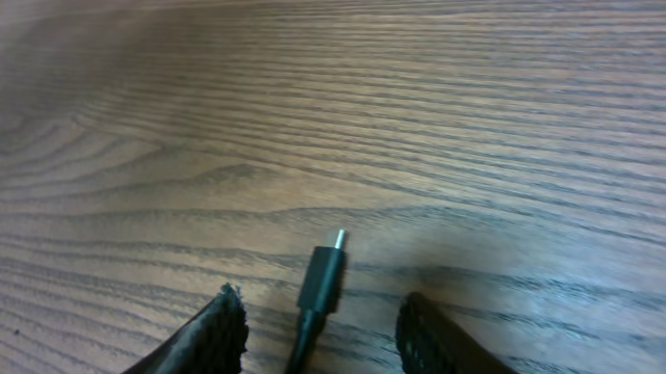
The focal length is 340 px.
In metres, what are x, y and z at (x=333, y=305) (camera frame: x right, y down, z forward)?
(0.001, 0.039, 0.108)

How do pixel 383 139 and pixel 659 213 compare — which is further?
pixel 383 139

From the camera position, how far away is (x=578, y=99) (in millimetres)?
107

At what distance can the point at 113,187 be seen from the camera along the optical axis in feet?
0.539

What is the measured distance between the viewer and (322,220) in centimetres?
12.0

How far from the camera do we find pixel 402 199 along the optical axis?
4.47 inches

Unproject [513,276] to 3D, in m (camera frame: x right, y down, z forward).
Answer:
(0.052, 0.026, 0.094)

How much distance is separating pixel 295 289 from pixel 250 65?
11.0 centimetres

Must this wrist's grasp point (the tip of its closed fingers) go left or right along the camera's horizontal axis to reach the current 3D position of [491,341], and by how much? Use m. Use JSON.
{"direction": "right", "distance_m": 0.044}

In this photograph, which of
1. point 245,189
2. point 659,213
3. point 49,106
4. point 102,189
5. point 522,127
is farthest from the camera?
point 49,106

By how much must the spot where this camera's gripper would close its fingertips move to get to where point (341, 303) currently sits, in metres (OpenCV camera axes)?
(0.004, 0.003, 0.012)

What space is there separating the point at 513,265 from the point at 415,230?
2.9 cm

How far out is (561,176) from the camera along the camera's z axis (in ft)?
0.328

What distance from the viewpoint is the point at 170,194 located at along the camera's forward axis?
5.89 inches

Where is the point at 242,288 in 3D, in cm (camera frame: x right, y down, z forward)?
(-3.1, 3.7, 12.1)

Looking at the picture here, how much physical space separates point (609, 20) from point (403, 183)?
3.50 inches

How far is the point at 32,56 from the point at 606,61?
1.140 ft

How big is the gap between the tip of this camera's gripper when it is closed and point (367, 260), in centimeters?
2.2

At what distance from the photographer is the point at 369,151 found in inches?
4.91

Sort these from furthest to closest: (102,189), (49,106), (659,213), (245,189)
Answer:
(49,106), (102,189), (245,189), (659,213)

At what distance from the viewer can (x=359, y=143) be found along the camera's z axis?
5.01 inches

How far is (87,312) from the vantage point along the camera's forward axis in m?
0.140

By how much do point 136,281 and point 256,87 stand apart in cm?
9.8

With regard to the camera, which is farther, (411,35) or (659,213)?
(411,35)

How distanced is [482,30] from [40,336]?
22.2 cm

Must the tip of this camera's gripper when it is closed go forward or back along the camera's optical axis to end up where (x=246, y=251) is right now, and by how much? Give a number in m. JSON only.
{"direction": "forward", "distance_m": 0.031}

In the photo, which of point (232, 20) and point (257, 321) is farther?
point (232, 20)
